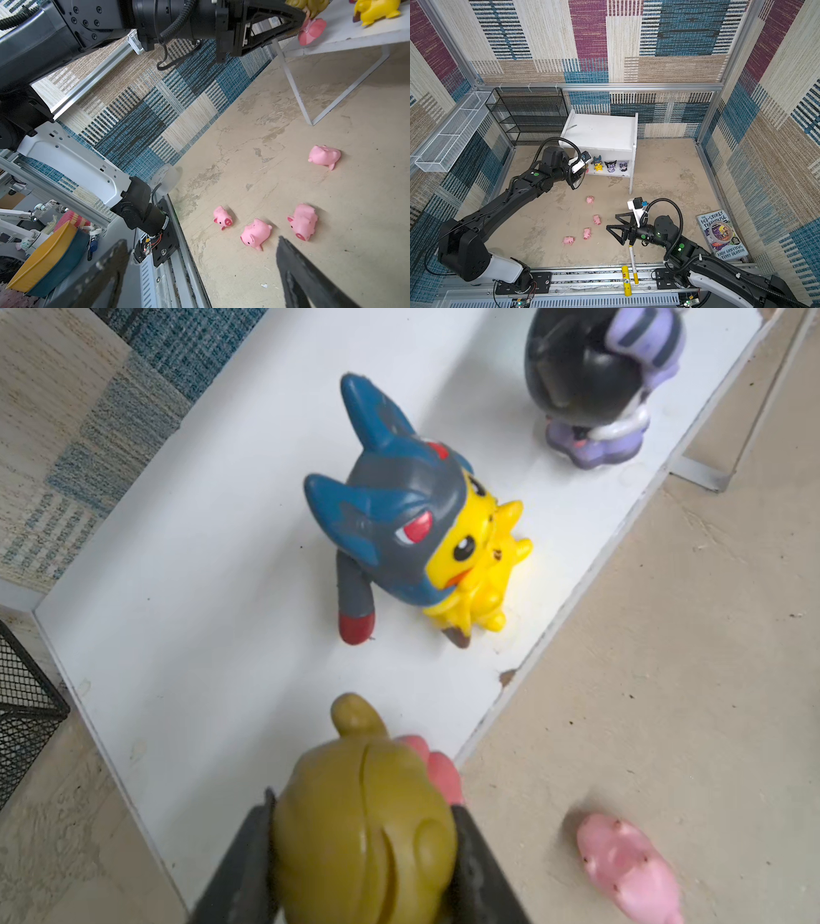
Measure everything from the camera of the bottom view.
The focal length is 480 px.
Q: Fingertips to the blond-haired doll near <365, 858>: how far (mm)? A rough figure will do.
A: about 19 mm
